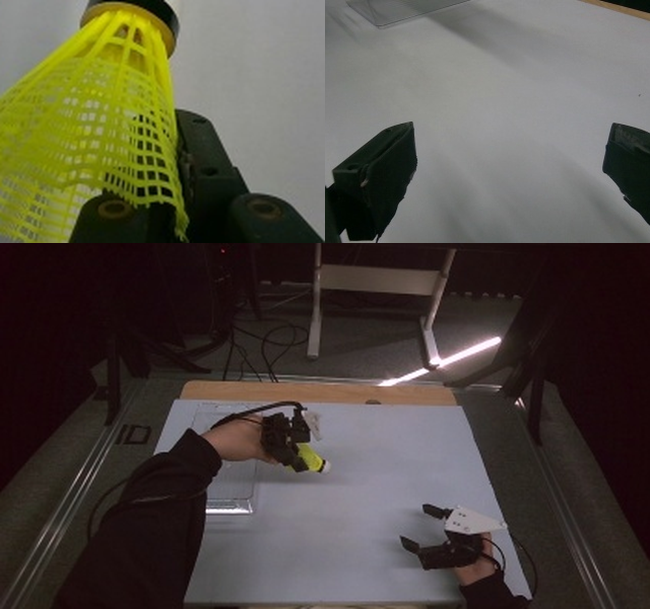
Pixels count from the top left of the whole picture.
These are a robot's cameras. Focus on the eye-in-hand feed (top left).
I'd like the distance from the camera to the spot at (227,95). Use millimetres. 255 mm
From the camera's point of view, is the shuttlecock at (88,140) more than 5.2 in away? no
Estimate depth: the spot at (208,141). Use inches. 3.8 in
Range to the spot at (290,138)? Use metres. 0.259 m
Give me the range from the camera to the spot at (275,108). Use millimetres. 258 mm
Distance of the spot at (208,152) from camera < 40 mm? no
